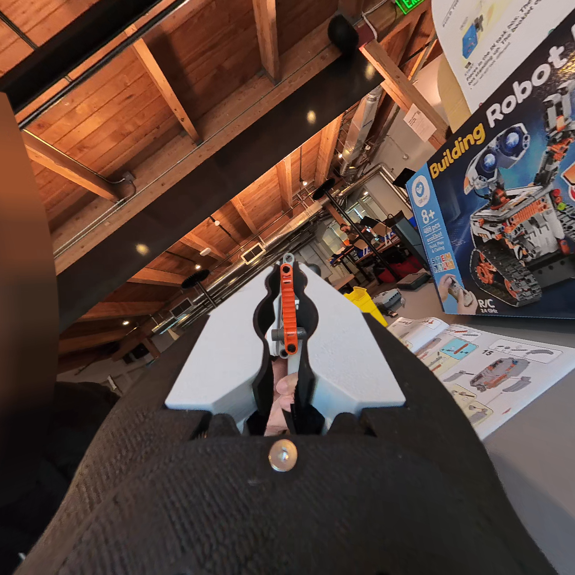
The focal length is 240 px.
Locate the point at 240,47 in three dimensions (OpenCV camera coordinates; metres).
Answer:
(-0.523, -2.640, 2.656)

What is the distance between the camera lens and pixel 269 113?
3081 mm

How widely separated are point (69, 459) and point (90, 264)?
3642 mm

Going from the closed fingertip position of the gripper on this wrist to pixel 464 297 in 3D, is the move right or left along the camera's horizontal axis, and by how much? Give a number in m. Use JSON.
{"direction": "right", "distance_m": 0.246}

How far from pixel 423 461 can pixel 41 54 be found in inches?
103.42

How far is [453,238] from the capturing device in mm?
325

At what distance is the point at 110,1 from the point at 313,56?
237.2 cm

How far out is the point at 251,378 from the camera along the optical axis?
0.230 ft

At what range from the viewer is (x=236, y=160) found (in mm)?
3053

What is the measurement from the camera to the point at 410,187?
0.39 meters

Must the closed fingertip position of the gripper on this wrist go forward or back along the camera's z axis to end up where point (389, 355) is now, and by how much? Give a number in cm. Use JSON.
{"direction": "back", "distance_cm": 7.6}

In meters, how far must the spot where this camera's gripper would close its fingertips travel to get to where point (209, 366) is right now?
0.09

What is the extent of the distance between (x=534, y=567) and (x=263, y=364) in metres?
0.06

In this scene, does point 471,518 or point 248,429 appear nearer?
point 471,518

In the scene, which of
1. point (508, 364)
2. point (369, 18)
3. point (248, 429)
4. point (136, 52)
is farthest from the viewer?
point (369, 18)

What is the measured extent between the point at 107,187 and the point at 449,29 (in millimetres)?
3564

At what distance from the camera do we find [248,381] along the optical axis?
0.228 ft

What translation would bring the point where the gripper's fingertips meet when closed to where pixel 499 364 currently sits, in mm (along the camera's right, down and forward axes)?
(222, 94, 99)

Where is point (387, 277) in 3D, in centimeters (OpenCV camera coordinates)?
(192.7, -19.3, 464.0)

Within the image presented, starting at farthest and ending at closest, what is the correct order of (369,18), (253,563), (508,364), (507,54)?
1. (369,18)
2. (507,54)
3. (508,364)
4. (253,563)

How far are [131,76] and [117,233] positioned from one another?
5.541 ft

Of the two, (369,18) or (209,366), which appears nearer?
(209,366)

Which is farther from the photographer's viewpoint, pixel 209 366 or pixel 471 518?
pixel 209 366

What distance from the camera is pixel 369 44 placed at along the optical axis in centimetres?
301.6

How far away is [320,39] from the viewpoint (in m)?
3.04

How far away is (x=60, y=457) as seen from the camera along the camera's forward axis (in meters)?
0.28

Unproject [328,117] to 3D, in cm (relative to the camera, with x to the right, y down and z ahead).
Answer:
(52.0, -215.7, 306.6)
